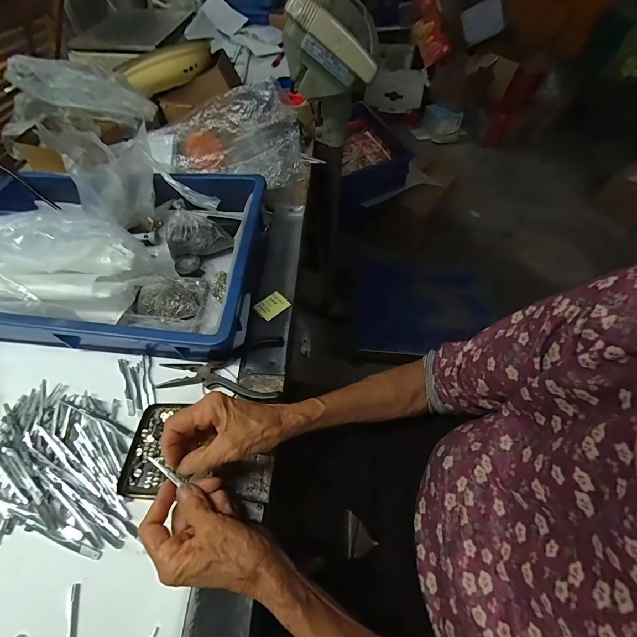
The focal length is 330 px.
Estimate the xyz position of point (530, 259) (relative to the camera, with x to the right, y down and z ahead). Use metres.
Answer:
(1.086, -0.305, 1.708)

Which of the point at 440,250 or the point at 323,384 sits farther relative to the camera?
the point at 440,250

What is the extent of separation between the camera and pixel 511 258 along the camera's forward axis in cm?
169.5

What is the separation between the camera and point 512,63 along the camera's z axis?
82.08 inches

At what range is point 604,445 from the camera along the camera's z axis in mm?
195

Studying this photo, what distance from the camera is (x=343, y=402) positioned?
1.157 feet

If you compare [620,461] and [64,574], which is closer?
[620,461]

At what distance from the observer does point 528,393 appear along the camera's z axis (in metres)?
0.26

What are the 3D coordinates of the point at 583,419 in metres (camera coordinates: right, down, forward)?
(0.181, 0.069, 0.227)

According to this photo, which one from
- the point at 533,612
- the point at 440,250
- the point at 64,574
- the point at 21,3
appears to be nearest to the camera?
the point at 533,612

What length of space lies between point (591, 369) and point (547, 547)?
0.418 ft

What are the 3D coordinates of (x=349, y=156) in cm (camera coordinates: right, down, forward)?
(12.6, -65.4, 134.5)

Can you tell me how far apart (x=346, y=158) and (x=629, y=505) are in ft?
4.55

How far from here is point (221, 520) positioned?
262 mm

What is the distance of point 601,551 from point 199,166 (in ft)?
2.33

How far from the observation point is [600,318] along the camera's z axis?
8.68 inches

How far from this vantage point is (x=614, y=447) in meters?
0.19

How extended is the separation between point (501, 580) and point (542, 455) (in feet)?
0.34

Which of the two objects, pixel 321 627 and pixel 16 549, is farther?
pixel 16 549

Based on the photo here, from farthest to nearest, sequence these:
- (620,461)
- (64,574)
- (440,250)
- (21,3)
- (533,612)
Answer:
(440,250) → (21,3) → (64,574) → (533,612) → (620,461)

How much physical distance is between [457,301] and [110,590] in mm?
1168

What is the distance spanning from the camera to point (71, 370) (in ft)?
1.40

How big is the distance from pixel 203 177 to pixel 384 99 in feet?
7.92
